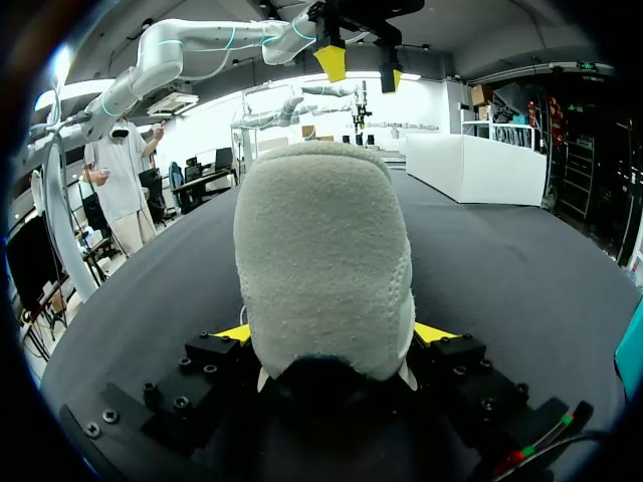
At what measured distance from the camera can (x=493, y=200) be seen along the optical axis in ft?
1.189

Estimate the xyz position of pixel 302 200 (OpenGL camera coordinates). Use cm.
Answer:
(-1.0, 1.4, -6.1)

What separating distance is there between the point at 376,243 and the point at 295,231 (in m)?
0.024

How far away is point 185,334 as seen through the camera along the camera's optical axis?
0.133 metres

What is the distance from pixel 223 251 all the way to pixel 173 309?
0.388 feet

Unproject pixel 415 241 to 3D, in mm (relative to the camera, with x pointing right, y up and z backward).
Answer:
(97, 7, -248)

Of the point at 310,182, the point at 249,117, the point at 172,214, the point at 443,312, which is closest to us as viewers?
the point at 310,182

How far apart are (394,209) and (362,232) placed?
14 millimetres

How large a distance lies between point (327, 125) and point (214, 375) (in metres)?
4.572

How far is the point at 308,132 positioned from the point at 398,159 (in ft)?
10.990

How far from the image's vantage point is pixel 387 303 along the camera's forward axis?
65 mm

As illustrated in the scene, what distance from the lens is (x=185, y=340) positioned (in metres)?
0.128

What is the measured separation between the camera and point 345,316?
0.207 feet

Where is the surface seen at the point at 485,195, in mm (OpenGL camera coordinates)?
(317, 110, -358)

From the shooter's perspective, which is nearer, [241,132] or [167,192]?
[241,132]

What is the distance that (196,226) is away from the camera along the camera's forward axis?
0.378m

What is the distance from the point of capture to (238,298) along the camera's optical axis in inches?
6.94

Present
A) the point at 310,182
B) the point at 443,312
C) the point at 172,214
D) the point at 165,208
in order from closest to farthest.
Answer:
the point at 310,182 < the point at 443,312 < the point at 165,208 < the point at 172,214

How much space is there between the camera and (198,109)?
142.82 inches

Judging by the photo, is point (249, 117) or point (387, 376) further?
point (249, 117)

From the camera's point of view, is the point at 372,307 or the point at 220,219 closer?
the point at 372,307

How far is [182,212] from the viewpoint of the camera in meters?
2.538

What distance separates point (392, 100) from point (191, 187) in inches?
160.40
